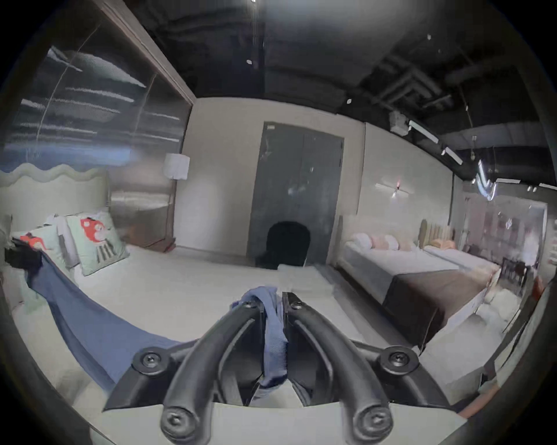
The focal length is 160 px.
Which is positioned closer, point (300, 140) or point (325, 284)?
point (325, 284)

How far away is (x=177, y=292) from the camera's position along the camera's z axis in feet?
2.278

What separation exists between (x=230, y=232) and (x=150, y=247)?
142.0cm

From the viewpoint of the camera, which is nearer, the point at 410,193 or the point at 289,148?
the point at 289,148

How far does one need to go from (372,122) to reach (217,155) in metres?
3.062

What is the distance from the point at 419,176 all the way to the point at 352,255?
2722mm

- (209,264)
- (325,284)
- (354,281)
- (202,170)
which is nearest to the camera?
(325,284)

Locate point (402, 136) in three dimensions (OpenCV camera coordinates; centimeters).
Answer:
(280.7, -196.7, 269.8)

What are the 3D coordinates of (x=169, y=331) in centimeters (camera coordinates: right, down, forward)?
(-40.5, 40.2, 43.5)

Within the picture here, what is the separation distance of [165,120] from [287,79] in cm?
185.1

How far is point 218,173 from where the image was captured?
98.86 inches

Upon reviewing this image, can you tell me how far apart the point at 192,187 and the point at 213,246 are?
106.0cm

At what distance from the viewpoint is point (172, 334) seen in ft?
1.411

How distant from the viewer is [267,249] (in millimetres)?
1823

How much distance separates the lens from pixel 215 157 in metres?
2.465

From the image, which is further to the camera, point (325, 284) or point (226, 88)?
point (226, 88)

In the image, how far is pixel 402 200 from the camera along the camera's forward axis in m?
2.847

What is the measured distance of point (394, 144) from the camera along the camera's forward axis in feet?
8.701

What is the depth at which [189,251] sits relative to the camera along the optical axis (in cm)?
256.3

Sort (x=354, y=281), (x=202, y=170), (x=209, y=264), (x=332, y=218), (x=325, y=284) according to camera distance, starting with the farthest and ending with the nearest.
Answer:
(x=332, y=218) → (x=202, y=170) → (x=354, y=281) → (x=209, y=264) → (x=325, y=284)

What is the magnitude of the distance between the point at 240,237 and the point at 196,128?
209.3 centimetres

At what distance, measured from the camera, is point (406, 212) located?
289.4 centimetres

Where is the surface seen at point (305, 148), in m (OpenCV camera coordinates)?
(0.453, -1.269, 2.578)
